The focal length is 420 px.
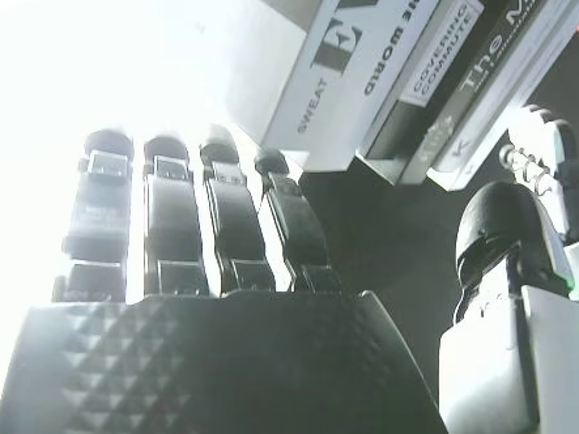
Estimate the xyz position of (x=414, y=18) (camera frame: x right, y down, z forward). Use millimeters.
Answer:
(47, -74, 160)

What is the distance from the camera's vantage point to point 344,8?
136 mm

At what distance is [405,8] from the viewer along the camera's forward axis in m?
0.153

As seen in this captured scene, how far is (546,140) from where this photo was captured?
301 millimetres

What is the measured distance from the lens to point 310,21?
132 mm

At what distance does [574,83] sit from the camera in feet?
2.337

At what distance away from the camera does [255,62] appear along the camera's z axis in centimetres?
14.6

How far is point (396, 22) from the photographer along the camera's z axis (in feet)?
0.509

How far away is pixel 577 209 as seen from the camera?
1.044 ft

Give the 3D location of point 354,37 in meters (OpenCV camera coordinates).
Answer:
(0.022, -0.061, 0.148)

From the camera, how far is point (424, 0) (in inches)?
6.11
